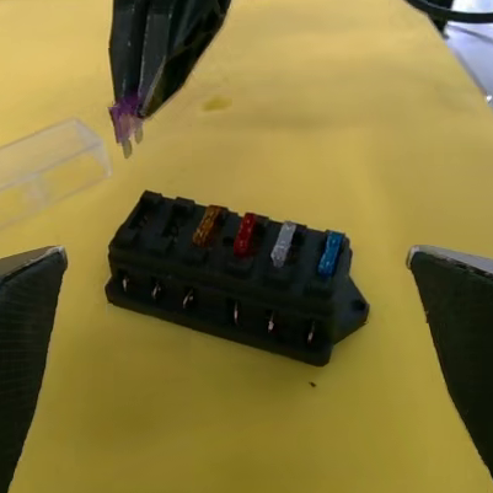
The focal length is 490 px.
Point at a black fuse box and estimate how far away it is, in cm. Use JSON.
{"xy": [196, 267], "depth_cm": 18.9}
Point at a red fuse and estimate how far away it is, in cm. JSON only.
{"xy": [242, 246], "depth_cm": 18.7}
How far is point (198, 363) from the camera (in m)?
0.193
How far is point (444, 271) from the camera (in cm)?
8.9
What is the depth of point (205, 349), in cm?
19.7
